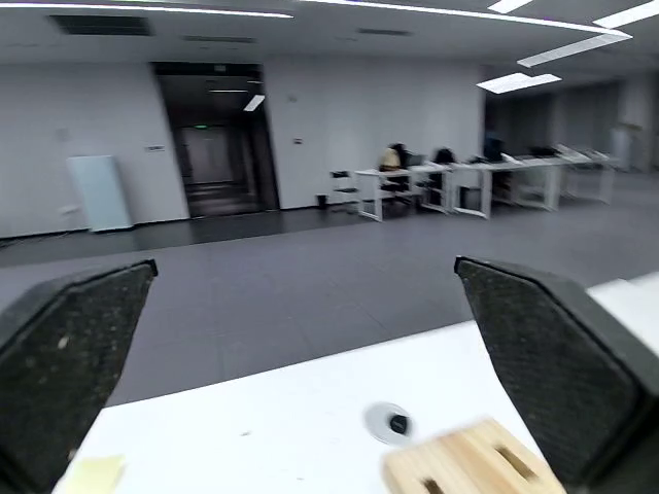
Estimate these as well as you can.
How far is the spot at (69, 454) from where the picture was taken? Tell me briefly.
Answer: The z-distance from the camera to the spot at (69, 454) is 62 millimetres.
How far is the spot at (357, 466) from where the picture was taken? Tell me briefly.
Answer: The z-distance from the camera to the spot at (357, 466) is 328 millimetres.
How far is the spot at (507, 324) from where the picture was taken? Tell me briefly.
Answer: The z-distance from the camera to the spot at (507, 324) is 73 millimetres.
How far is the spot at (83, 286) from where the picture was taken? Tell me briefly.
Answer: The z-distance from the camera to the spot at (83, 286) is 67 millimetres.
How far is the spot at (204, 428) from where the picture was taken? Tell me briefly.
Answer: The z-distance from the camera to the spot at (204, 428) is 374 millimetres.
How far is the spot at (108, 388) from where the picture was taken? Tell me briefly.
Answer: The z-distance from the camera to the spot at (108, 388) is 76 millimetres.
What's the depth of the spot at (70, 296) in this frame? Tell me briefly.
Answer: The distance between the lens and the spot at (70, 296) is 62 millimetres.
